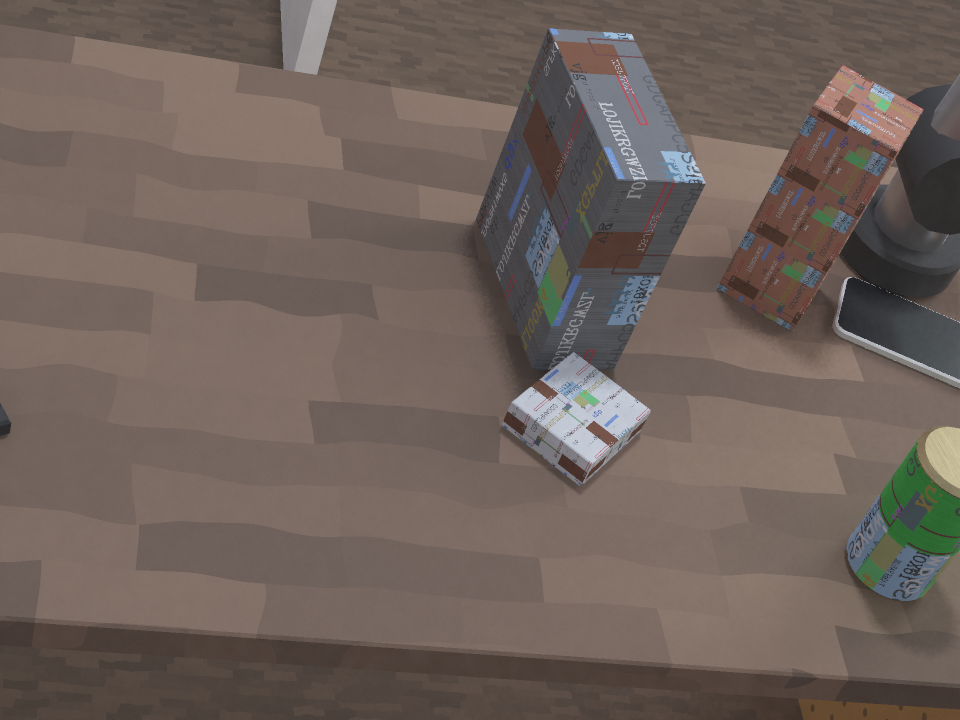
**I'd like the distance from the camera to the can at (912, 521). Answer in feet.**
I'd estimate 3.9 ft.

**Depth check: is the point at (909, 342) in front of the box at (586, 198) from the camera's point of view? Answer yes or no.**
No

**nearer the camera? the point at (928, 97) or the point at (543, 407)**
Pretty sure it's the point at (543, 407).

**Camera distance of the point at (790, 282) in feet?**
Depth: 4.6 ft.

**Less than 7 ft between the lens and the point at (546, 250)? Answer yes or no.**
Yes

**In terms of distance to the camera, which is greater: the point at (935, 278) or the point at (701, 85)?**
The point at (701, 85) is the more distant one.

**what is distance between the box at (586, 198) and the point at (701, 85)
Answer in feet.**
Roughly 6.0 ft.

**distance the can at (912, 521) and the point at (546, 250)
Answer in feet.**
Just about 1.1 ft.

